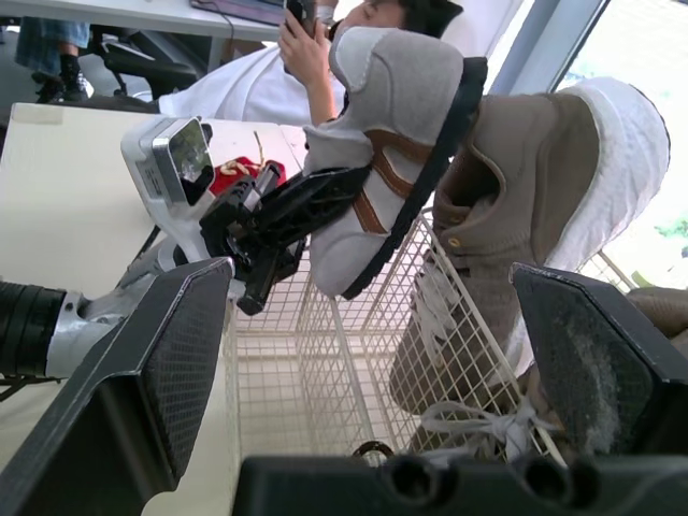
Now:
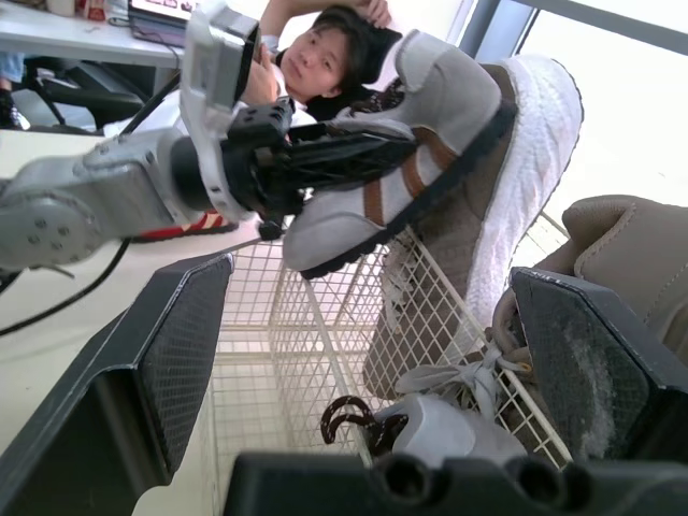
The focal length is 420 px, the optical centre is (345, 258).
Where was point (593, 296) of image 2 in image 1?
on the gripper
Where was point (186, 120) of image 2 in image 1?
moved
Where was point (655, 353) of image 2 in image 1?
on the gripper
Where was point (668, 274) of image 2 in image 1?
out of view
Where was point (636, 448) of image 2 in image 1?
on the gripper
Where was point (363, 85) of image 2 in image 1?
hidden
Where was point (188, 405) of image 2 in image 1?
on the gripper
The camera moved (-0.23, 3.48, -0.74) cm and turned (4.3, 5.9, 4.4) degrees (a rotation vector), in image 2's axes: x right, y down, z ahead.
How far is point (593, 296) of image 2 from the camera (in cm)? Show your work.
In image 1: it moves with the camera, so can't triangulate
Depth ≈ 7.6 cm
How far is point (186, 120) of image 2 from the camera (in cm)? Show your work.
In image 1: it moved, so can't triangulate
Depth ≈ 21.8 cm
